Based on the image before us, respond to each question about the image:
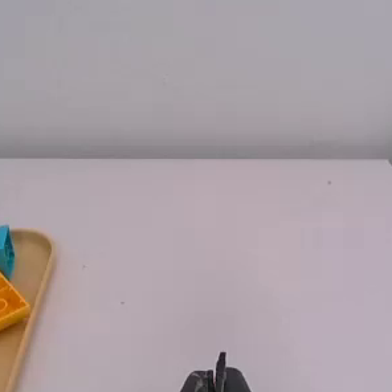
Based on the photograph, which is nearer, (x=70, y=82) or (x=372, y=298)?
(x=372, y=298)

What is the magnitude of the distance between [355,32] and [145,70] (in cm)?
21.8

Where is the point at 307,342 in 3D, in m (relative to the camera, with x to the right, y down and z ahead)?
(0.075, 0.098, 0.343)

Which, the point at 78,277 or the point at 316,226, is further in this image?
the point at 316,226

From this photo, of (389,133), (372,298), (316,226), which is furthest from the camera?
(389,133)

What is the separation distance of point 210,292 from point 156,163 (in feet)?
0.677

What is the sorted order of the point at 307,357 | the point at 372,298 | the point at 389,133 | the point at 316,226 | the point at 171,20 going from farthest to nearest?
1. the point at 389,133
2. the point at 171,20
3. the point at 316,226
4. the point at 372,298
5. the point at 307,357

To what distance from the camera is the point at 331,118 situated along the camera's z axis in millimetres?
571

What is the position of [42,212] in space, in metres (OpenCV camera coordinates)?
(-0.141, 0.015, 0.474)

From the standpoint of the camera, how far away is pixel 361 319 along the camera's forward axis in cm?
36.0

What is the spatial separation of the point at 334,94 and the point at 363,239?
0.187m

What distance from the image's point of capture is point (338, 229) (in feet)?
1.485

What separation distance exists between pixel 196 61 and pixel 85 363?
0.329 m

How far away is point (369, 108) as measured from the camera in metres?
0.565

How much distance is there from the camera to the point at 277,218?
467 mm

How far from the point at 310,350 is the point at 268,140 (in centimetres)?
29.6

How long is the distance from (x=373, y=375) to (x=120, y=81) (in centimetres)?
37.5

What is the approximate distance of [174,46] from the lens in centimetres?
52.7

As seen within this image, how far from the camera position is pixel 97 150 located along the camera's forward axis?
58.4 cm

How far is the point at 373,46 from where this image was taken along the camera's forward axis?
53.1 cm

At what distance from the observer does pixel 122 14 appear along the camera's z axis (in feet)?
1.672

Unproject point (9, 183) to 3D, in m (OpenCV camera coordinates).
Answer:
(-0.185, -0.012, 0.519)

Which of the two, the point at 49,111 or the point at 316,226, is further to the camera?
the point at 49,111
